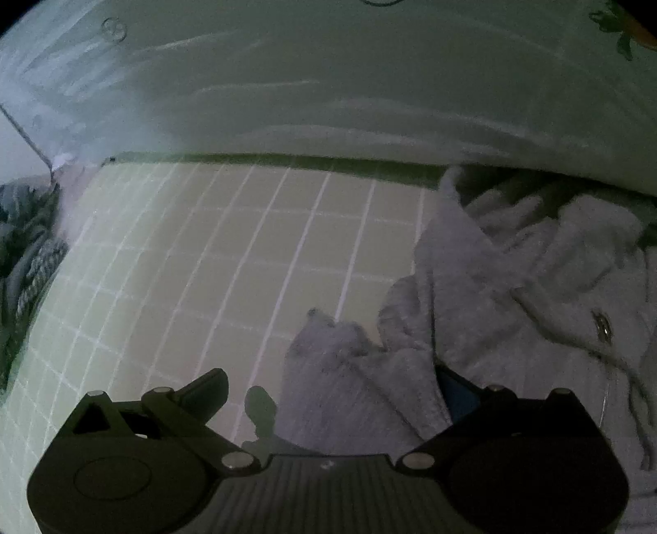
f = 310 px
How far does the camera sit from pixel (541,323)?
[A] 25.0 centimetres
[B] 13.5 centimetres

[B] 13.5 centimetres

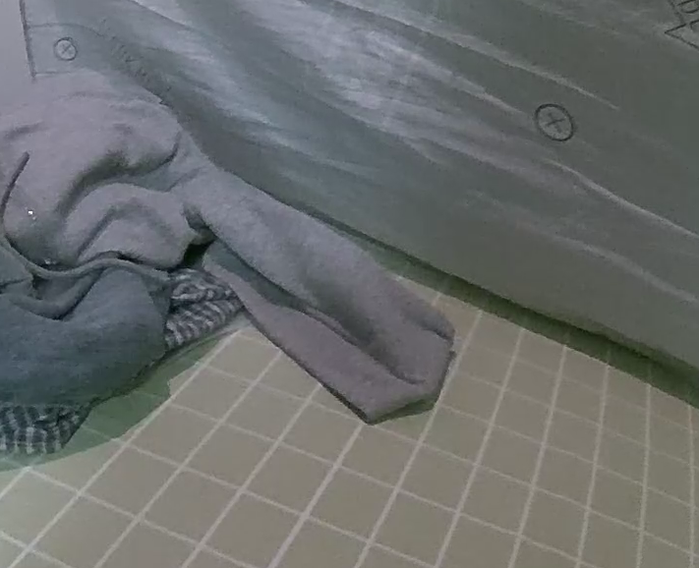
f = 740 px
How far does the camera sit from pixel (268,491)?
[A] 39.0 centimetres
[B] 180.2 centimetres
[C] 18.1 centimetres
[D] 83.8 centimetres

[A] 39.0 centimetres

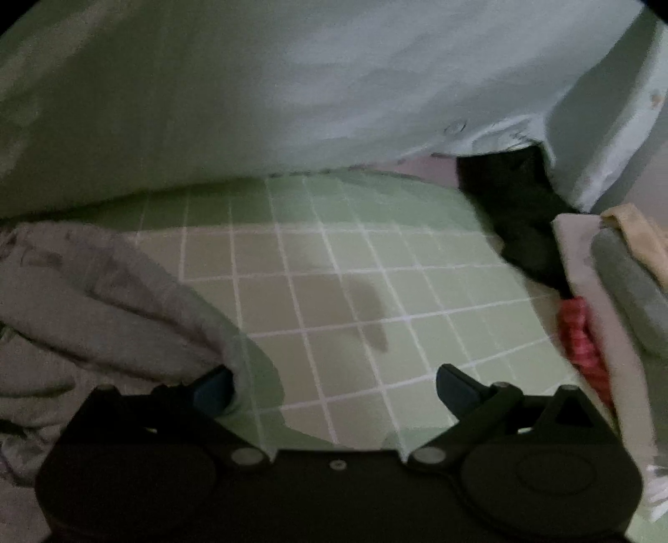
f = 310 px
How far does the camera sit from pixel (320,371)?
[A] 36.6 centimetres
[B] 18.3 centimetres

[B] 18.3 centimetres

